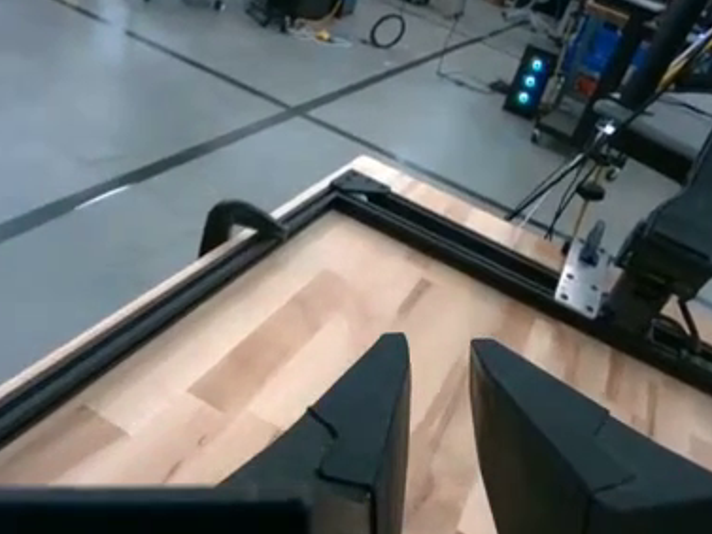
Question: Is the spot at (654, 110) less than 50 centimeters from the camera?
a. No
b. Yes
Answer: a. No

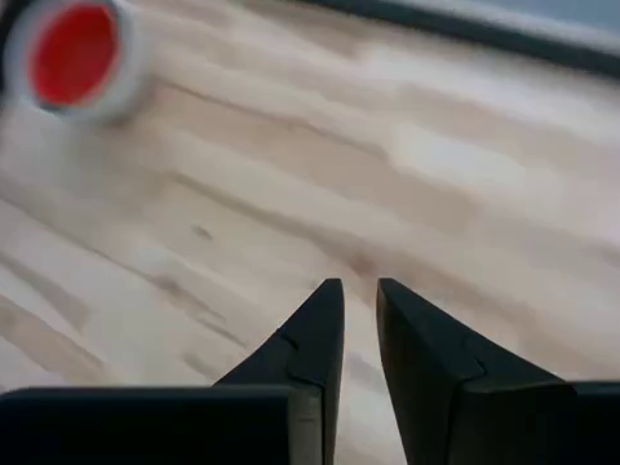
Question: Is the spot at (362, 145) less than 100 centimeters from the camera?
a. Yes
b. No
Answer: a. Yes

